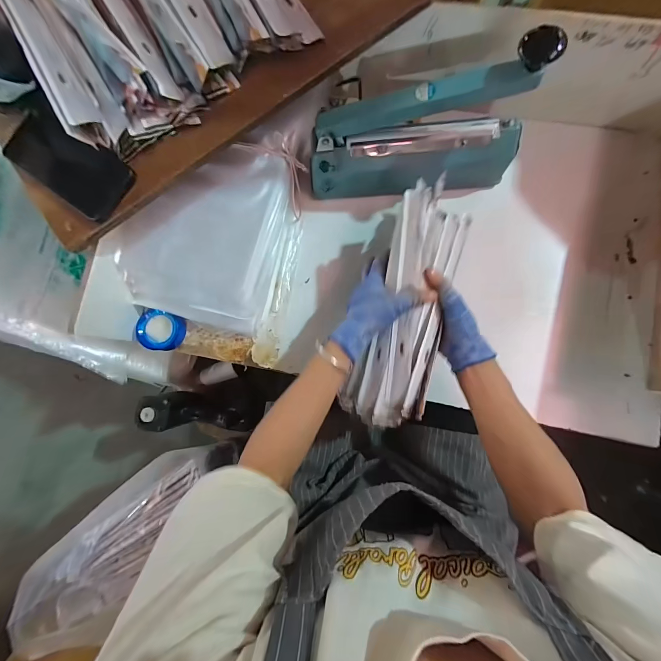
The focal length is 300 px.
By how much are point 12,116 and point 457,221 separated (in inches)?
23.26

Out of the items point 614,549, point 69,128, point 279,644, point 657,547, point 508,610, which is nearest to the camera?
point 279,644

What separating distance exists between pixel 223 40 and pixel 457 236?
0.35 m

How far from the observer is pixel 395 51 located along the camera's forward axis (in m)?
0.46

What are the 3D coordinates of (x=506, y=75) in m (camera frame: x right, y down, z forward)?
(0.208, -0.302, 0.349)

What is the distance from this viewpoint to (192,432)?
2.906 feet

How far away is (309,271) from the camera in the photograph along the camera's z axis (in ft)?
1.61

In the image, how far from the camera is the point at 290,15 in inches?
14.15

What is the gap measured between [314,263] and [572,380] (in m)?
0.45

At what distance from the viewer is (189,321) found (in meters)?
0.49

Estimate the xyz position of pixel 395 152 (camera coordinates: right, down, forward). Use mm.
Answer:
(100, -271, 450)

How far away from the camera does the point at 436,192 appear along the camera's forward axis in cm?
41.9

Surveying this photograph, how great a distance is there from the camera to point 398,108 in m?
0.39

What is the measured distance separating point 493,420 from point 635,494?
886 mm

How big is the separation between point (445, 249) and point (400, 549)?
1.071 ft

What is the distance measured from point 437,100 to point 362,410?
400 mm

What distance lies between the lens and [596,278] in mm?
469

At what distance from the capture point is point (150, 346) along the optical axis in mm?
460

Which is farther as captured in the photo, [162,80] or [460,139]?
[460,139]

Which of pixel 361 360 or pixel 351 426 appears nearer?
pixel 361 360

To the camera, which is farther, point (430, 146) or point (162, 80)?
point (430, 146)

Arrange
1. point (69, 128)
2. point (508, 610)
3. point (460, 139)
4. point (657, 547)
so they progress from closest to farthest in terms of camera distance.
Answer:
point (508, 610)
point (69, 128)
point (460, 139)
point (657, 547)

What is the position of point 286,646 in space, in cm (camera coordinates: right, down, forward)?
(-2.5, 17.6, 16.4)
